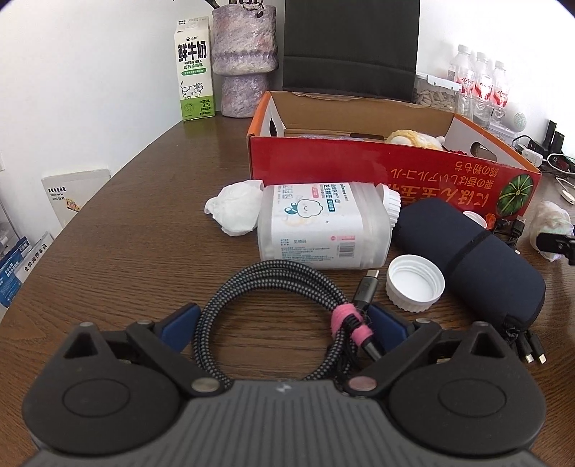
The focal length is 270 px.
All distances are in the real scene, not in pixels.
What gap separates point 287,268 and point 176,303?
0.08 m

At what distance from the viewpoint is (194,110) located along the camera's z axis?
50.9 cm

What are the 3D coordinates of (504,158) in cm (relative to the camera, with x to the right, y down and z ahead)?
(29.9, -11.2, 26.1)

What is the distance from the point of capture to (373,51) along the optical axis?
393 mm

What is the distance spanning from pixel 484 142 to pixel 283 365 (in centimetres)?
40.7

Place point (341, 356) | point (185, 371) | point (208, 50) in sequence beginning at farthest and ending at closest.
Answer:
1. point (208, 50)
2. point (341, 356)
3. point (185, 371)

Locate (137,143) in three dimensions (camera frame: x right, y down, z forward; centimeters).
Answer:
(-43.2, -28.5, 66.2)

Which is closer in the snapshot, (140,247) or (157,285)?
(157,285)

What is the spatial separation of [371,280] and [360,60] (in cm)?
45.2

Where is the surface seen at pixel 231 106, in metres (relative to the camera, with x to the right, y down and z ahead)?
(-0.110, -0.275, 0.494)

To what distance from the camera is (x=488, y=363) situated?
5.5cm

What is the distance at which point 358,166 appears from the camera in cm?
20.9

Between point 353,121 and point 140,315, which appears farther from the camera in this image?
point 353,121

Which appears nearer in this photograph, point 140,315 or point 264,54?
point 140,315

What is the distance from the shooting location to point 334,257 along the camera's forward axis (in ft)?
0.55

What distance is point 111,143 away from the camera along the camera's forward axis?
66.0 cm

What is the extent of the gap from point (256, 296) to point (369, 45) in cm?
49.0

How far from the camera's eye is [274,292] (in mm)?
175

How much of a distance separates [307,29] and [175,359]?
0.53 meters

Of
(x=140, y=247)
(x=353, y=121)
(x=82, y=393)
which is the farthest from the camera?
(x=353, y=121)

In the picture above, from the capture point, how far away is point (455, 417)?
0.04 meters

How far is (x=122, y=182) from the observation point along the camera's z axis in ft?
1.00

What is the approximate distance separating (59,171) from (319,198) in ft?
3.47
